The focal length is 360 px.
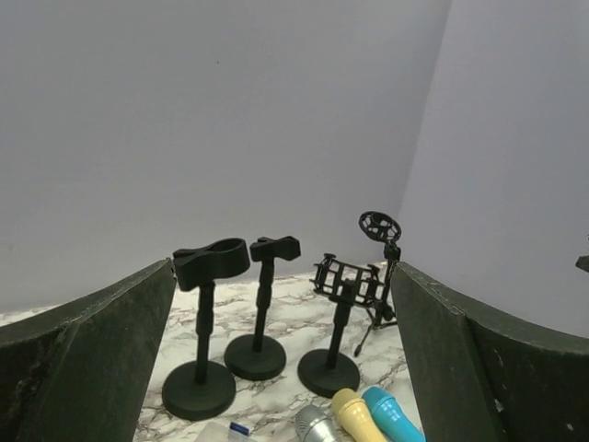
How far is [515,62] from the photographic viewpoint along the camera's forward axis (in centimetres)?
83.1

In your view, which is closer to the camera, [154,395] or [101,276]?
[154,395]

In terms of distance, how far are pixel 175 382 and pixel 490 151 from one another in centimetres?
86.3

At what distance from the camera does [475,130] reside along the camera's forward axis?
36.33 inches

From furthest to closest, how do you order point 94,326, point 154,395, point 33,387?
point 154,395
point 94,326
point 33,387

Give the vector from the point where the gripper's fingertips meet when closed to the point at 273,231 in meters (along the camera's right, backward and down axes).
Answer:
(-0.053, -0.771, -0.003)

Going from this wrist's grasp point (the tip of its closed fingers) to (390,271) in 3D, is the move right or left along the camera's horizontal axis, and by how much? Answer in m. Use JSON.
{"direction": "right", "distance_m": 0.194}

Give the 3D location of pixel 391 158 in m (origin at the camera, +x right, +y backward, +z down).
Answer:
(0.275, -1.048, -0.193)

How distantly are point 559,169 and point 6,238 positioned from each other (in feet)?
3.59

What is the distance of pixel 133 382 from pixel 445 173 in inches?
40.21

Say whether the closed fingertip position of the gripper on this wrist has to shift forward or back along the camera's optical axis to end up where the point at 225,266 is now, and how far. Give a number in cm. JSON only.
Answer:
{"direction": "forward", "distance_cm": 32.1}

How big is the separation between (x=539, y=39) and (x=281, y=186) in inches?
26.10

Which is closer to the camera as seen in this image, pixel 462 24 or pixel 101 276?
pixel 101 276

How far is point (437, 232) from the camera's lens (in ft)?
3.38

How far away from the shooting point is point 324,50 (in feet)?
2.69

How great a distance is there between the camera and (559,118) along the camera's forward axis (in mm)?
763

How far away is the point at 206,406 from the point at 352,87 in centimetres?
76.0

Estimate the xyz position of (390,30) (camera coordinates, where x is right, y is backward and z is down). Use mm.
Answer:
(235, -895, -487)

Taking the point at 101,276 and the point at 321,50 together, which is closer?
the point at 101,276

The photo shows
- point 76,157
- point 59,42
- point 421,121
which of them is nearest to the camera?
point 59,42

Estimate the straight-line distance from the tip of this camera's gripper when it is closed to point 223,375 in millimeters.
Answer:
486

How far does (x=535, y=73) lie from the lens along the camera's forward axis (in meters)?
0.80

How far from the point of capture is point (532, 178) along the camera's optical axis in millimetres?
813

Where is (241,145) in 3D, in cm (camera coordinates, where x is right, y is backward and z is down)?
(-12.2, -79.7, -17.7)

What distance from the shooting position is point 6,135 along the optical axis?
578 mm

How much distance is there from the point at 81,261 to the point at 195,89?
0.41 m

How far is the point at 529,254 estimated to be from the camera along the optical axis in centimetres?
82.3
